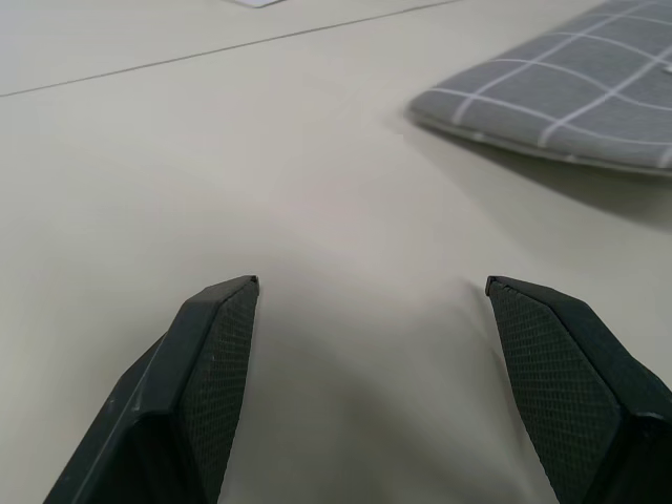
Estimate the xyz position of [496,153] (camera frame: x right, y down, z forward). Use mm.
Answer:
(64, -40, 165)

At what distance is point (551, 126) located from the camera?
150 mm

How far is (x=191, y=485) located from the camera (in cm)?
6.3

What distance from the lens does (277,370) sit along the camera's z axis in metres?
0.098

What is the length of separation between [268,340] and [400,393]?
34mm

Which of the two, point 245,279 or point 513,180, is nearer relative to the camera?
point 245,279

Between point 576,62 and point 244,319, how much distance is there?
0.195m

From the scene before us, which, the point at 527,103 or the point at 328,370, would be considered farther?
the point at 527,103

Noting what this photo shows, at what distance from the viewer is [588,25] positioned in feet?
0.744

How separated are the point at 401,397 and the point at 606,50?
8.16 inches

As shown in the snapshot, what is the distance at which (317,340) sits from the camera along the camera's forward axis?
0.104 m

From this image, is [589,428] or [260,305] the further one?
[260,305]

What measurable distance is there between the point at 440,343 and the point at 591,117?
115 millimetres

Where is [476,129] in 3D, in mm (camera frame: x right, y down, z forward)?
(54, -48, 159)

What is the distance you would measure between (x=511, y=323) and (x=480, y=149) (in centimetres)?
9.7

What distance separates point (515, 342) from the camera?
0.088 metres

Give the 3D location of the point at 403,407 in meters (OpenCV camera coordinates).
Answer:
(0.016, 0.035, 0.095)

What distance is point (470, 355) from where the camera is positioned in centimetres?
10.4

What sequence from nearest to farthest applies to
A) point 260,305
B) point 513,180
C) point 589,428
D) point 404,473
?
point 589,428 → point 404,473 → point 260,305 → point 513,180

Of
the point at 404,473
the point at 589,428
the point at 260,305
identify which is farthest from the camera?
the point at 260,305

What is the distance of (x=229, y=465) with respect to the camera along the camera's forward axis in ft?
0.271

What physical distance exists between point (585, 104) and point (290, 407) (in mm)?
161

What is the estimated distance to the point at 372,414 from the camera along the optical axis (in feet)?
0.306
